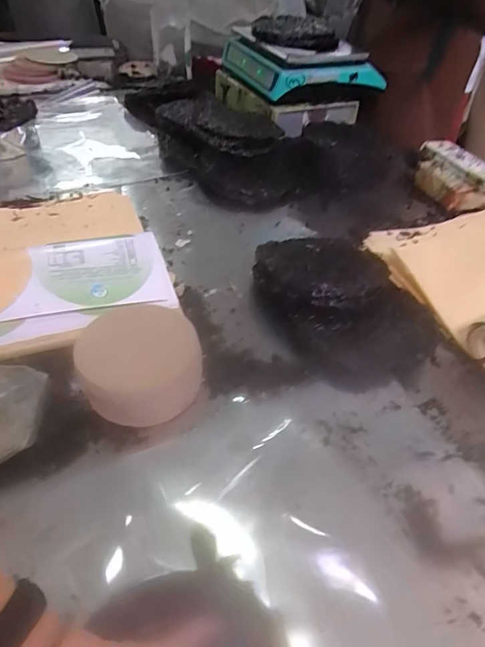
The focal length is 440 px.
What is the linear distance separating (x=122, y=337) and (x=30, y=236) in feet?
1.01

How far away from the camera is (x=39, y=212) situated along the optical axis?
78.2cm

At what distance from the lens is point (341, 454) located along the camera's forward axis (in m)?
0.51

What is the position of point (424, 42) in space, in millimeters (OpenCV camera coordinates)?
(420, -648, 1020)

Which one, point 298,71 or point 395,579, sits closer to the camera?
point 395,579

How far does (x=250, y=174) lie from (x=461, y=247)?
422 mm

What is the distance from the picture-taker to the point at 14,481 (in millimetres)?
456

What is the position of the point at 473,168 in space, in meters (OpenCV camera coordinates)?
(0.470, -0.315, 0.902)

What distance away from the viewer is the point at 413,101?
111.9 centimetres

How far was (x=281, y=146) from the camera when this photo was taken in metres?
0.97

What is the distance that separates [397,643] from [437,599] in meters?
0.06

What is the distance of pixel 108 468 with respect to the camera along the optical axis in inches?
18.55

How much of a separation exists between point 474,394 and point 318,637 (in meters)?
0.36

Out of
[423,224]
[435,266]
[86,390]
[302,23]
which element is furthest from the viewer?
[302,23]

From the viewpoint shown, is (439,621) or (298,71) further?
(298,71)

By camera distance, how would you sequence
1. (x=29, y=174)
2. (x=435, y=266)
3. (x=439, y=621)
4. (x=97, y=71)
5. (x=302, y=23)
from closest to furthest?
(x=439, y=621) < (x=435, y=266) < (x=29, y=174) < (x=302, y=23) < (x=97, y=71)

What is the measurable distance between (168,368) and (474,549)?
1.240 feet

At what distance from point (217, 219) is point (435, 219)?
439 millimetres

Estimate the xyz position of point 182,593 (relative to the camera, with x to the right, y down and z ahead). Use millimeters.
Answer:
(-46, 208, 340)

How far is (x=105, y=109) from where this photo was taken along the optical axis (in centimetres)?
114.9

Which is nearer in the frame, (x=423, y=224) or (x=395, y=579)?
(x=395, y=579)

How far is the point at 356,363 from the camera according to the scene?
0.59m

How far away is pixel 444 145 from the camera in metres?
0.96
